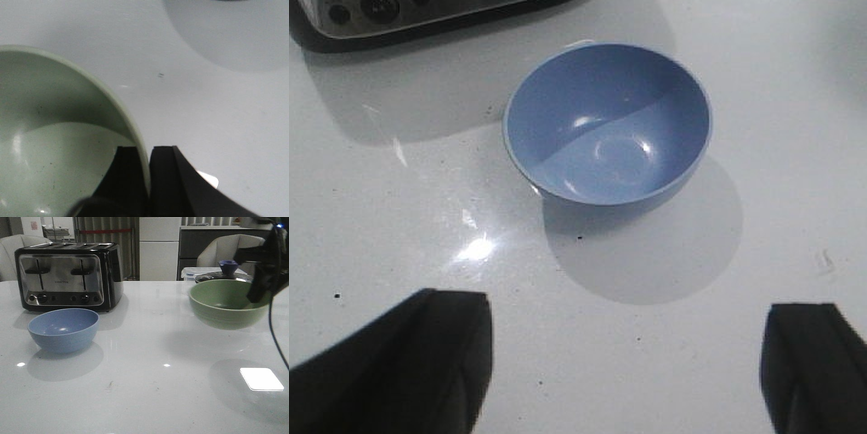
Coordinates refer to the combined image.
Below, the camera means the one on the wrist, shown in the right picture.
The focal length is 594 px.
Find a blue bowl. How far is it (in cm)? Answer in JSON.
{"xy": [609, 124], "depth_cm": 43.8}
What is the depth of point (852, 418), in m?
0.08
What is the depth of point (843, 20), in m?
0.51
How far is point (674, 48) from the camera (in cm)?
49.3
